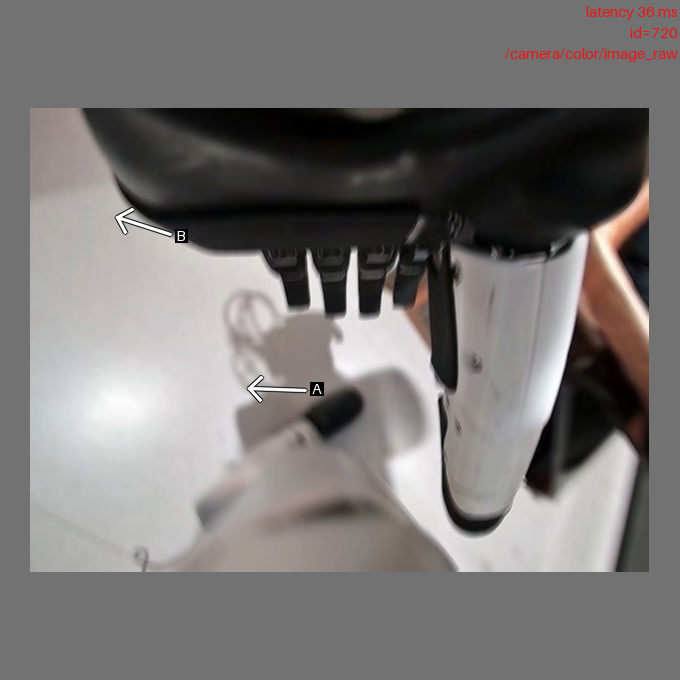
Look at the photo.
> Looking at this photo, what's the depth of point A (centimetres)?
approximately 58.2 cm
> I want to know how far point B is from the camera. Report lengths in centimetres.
approximately 61.2 cm
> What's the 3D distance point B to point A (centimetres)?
approximately 40.6 cm
